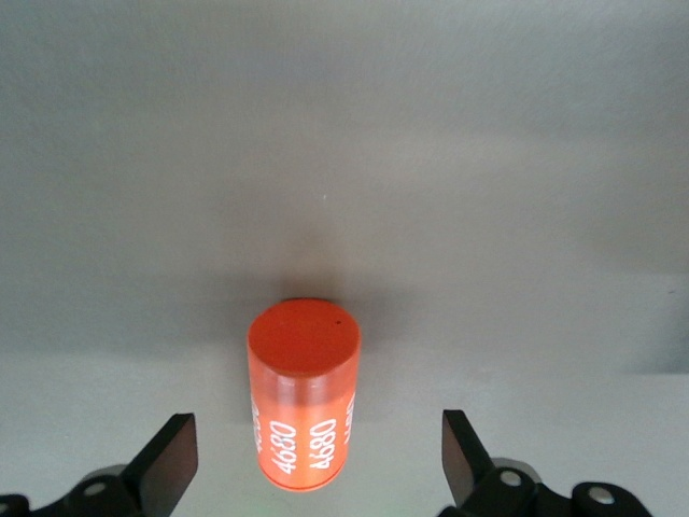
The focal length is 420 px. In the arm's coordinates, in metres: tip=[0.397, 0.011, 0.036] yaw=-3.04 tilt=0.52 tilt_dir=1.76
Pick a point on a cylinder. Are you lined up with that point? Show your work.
Cylinder: at (304, 393)
Where the gripper would land: (321, 413)
Error right in the picture ≈ -0.006 m
Error up in the picture ≈ 0.013 m
Picture right, in the arm's axes = (cos(yaw), sin(yaw)) = (cos(-3.04), sin(-3.04)) = (-0.995, -0.101)
Picture up, in the arm's axes = (-sin(yaw), cos(yaw)) = (0.101, -0.995)
Move = error right × picture right + error up × picture up = -0.006 × (-0.995, -0.101) + 0.013 × (0.101, -0.995) = (0.007, -0.012) m
Goal = tip + move = (0.397, 0.011) + (0.007, -0.012) = (0.404, -0.001) m
Length of the move = √(0.007² + (-0.012)²) = 0.014 m
Lined up (within 0.02 m)? 0.014 < 0.02, so yes
